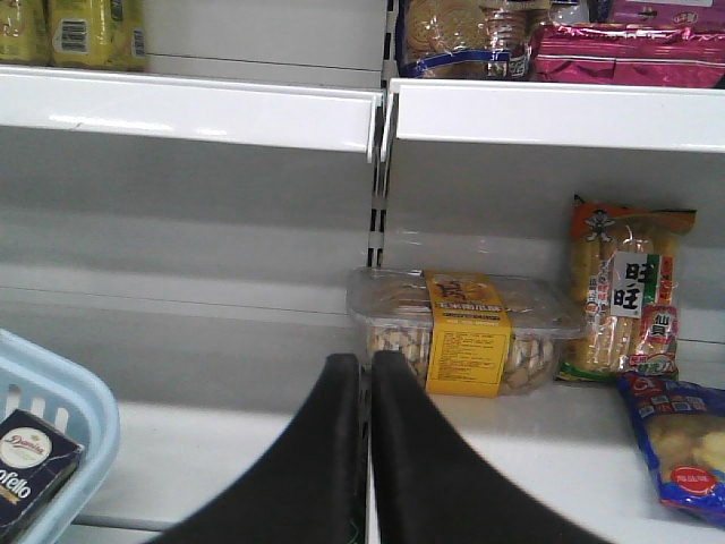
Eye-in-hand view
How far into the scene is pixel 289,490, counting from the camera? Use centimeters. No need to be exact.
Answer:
about 7 cm
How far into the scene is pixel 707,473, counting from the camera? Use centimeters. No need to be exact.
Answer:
about 42 cm
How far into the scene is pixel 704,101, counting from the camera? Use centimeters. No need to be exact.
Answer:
about 28 cm
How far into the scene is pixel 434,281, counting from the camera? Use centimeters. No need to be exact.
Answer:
about 63 cm
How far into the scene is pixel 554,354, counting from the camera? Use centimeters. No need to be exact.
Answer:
about 56 cm
